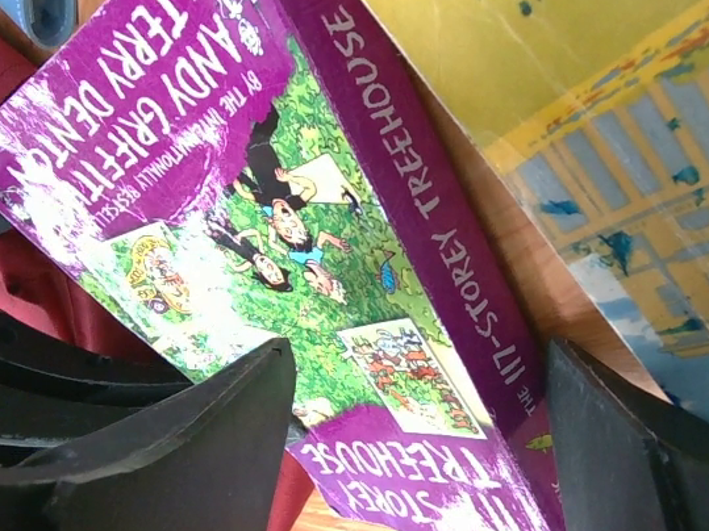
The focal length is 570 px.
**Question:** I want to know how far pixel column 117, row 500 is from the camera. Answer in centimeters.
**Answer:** 6.4cm

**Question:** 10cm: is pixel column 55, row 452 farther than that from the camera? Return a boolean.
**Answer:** False

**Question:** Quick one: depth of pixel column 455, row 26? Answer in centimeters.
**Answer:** 7.5cm

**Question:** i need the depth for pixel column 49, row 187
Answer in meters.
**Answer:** 0.182m

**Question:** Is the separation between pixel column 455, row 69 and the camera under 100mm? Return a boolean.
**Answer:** True

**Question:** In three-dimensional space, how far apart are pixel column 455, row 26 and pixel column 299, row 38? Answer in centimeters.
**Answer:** 4.0cm

